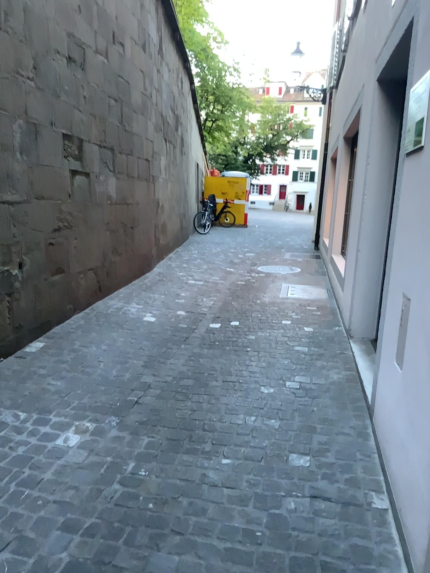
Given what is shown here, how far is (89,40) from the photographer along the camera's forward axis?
473 cm

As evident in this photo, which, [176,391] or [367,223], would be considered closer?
[176,391]

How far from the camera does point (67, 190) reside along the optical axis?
4.23 m

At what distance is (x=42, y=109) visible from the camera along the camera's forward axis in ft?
12.3

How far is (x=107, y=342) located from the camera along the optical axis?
3811 mm

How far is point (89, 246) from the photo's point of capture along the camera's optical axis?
15.6ft

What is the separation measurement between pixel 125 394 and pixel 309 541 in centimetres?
152

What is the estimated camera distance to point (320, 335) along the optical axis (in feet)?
13.5

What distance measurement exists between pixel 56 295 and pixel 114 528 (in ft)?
8.57

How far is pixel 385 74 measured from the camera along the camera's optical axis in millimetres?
2766

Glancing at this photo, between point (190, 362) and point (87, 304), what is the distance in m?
1.70

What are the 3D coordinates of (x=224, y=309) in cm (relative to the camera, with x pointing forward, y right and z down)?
(493, 10, 30)

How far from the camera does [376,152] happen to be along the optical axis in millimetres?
3336

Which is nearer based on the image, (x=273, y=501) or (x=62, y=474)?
(x=273, y=501)

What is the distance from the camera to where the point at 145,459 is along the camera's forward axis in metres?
2.27

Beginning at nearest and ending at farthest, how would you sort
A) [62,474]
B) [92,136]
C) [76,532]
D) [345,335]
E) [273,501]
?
[76,532]
[273,501]
[62,474]
[345,335]
[92,136]

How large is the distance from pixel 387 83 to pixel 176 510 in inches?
99.1

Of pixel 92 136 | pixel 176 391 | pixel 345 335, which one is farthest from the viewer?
pixel 92 136

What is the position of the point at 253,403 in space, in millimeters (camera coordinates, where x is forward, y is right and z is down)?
(2859, 234, 738)

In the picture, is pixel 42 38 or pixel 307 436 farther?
pixel 42 38

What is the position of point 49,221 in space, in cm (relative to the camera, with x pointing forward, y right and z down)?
(392, -136, -48)

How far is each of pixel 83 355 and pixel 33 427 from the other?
1022 mm

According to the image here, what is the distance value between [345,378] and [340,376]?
0.04m
